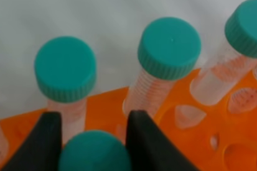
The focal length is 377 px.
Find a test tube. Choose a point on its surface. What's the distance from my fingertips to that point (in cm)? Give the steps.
Where the fingertips would meet: pixel (94, 138), depth: about 12.4 cm
Test tube: pixel (94, 165), depth: about 9.9 cm
Ahead = object depth - fingertip depth = 9.9 - 12.4 = -2.5 cm
Right of the fingertips: about -0.1 cm
Down from the fingertips: about 0.1 cm
Total distance = sqrt(ahead^2 + right^2 + down^2) = sqrt((-2.5)^2 + (-0.1)^2 + 0.1^2) = 2.5 cm
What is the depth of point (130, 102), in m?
0.157
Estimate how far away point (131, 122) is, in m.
0.112
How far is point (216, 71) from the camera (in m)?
0.155
